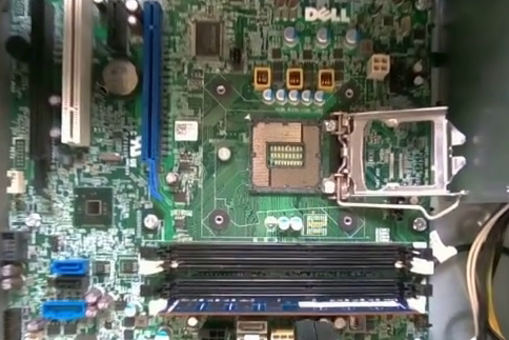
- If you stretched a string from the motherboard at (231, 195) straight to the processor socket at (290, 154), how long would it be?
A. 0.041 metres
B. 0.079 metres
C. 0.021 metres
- A
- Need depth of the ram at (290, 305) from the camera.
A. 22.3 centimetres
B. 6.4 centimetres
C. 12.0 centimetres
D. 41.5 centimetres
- A
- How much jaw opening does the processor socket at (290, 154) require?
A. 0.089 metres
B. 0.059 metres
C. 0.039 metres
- C
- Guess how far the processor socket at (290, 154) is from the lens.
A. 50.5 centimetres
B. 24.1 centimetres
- B
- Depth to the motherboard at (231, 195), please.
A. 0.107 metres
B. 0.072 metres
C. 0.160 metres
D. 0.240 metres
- D
